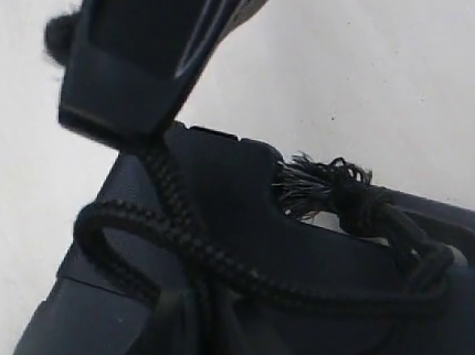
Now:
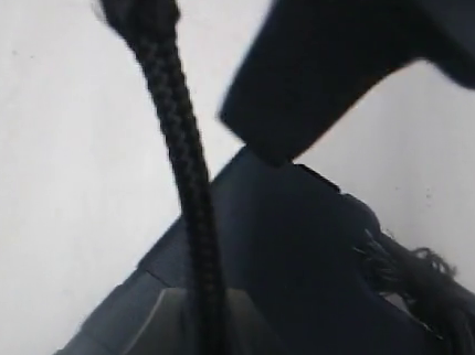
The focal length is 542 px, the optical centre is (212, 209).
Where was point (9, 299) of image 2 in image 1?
out of view
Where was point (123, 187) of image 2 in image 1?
[35, 211]
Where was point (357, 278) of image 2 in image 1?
[274, 212]
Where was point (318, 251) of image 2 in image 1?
[231, 201]
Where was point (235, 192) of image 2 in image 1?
[134, 173]
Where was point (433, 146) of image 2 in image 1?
[322, 70]
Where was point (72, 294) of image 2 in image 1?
[15, 332]
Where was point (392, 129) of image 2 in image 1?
[279, 67]
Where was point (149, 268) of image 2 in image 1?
[69, 274]
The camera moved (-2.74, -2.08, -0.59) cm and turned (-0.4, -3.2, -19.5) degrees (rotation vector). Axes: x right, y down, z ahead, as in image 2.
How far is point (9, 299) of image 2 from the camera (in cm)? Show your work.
In image 1: out of view, so can't triangulate
Depth by eye ≈ 31.6 cm
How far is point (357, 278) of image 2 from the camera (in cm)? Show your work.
In image 1: (274, 212)
Lens distortion: small
Corrected for the turn = (274, 212) rotated by (0.4, 3.2, 19.5) degrees = (300, 234)
Shift in x = 300 - 357 = -57 px
Pixels from centre = 300 - 212 = 88 px
Depth = (focal length × move right - pixels from centre × move ahead) / shift = (542 × (-2.74) - 88 × (-0.59)) / (-57) = (-1485.08 - (-51.92)) / (-57) = -1433.16 / (-57) = 25.1 cm
